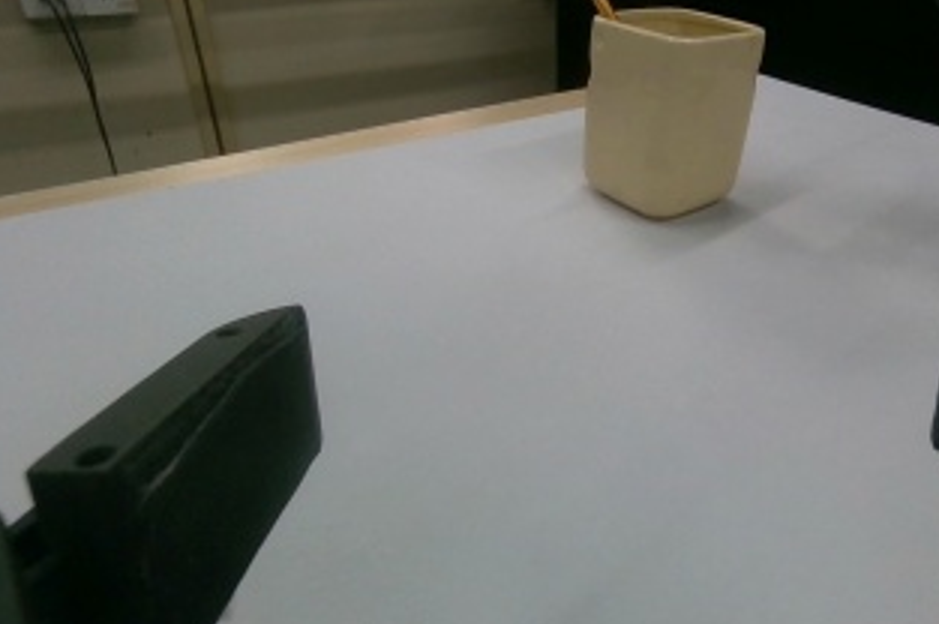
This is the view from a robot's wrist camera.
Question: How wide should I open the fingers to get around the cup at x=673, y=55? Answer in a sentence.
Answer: In reality, the cup at x=673, y=55 is 9.7 centimeters wide.

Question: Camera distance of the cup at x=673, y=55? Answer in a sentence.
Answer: The cup at x=673, y=55 appears at a camera distance of 35.0 centimeters.

